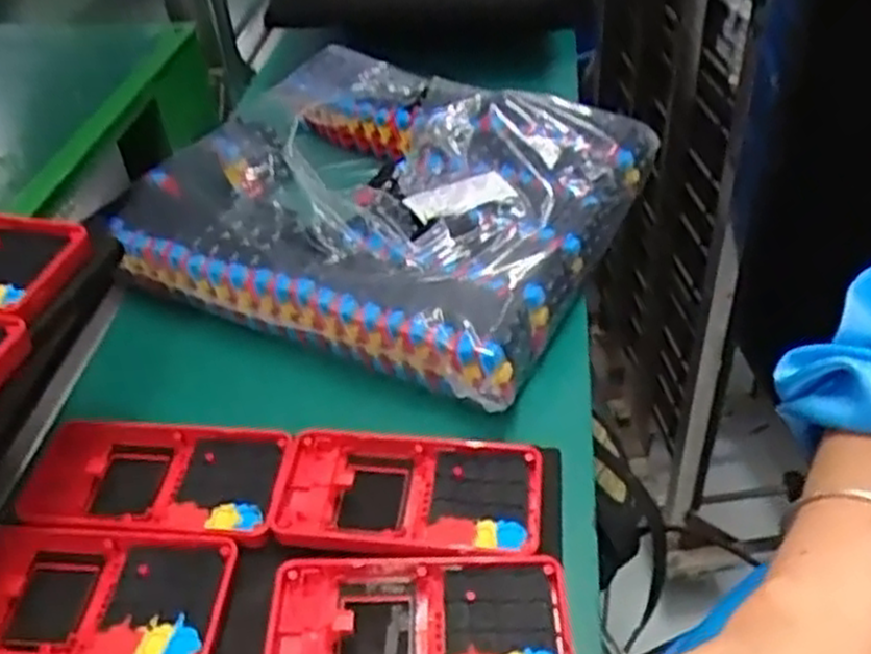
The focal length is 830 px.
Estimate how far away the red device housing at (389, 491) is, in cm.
39.0
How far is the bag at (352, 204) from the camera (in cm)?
56.9
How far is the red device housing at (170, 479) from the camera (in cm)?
40.5
